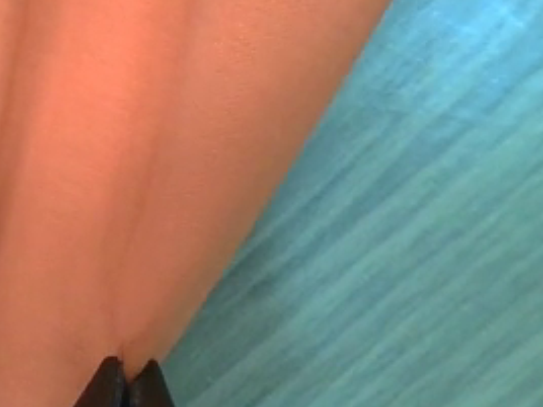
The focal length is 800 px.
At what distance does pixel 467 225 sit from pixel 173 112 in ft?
0.212

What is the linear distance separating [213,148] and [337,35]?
0.029 m

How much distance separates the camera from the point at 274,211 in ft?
0.525

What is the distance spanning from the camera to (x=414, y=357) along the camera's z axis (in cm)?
17.1

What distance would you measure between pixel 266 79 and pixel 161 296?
0.043 metres

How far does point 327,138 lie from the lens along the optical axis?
158mm

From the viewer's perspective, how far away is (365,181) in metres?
0.161

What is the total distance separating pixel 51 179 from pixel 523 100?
0.091 metres

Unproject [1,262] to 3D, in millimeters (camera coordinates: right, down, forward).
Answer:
(-52, 11, 147)

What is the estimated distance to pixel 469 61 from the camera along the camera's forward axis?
158mm

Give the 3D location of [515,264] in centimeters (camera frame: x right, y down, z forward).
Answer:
(4.9, 1.3, 16.8)

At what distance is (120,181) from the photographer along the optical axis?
14.4cm

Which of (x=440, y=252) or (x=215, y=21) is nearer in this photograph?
(x=215, y=21)

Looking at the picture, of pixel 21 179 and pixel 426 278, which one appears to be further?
pixel 426 278

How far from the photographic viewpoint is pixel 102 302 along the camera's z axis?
14.7 cm

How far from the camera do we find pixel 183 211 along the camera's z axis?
143 millimetres

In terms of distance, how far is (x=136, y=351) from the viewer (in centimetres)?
14.7

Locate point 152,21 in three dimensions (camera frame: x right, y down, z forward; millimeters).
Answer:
(-21, -32, 140)

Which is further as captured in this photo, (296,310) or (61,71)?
(296,310)

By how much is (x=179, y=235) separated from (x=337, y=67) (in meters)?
0.041

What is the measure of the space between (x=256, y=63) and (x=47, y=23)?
0.038 metres
